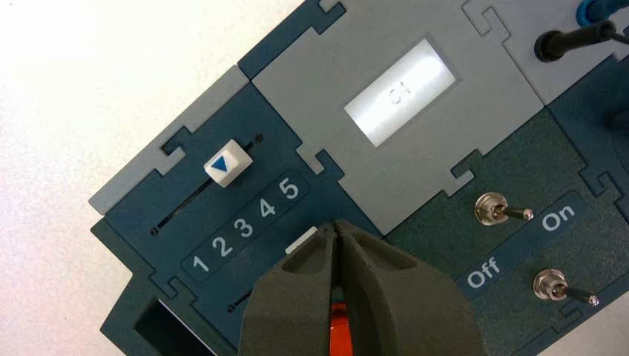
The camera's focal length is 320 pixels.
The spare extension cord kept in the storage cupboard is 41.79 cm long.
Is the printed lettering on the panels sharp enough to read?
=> Yes, it's clearly legible
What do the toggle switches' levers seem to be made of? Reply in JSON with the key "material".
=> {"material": "metal"}
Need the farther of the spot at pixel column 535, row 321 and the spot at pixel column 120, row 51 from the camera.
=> The spot at pixel column 120, row 51 is the farther one.
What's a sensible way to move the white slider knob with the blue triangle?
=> Push it gently along its slot
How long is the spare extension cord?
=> 41.79 cm
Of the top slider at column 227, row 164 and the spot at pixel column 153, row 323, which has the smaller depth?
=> The top slider at column 227, row 164 is nearer the lens.
